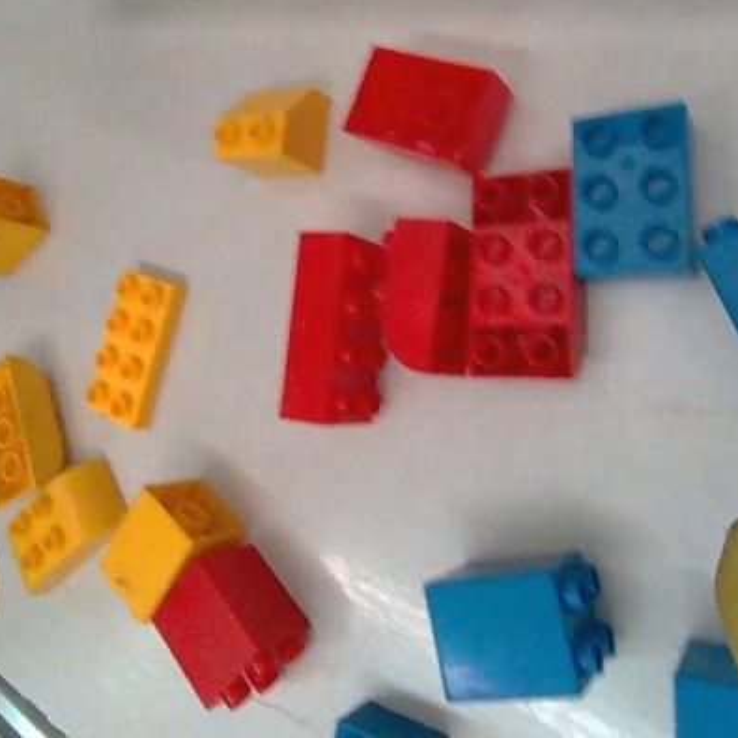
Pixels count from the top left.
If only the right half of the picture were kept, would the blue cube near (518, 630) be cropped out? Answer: no
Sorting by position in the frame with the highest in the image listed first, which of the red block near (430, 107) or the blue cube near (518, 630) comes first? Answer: the red block
